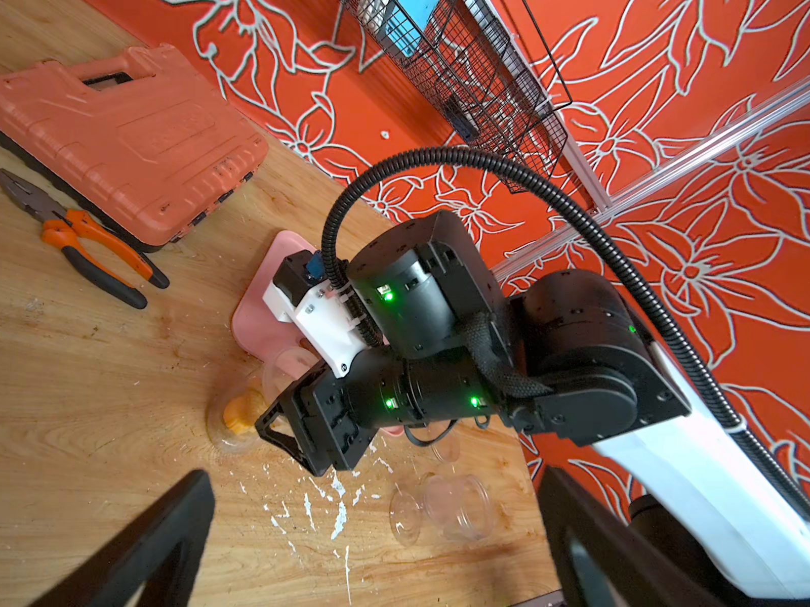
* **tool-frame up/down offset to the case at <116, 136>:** up: 65 millimeters
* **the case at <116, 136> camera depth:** 357 millimeters
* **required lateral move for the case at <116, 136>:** left
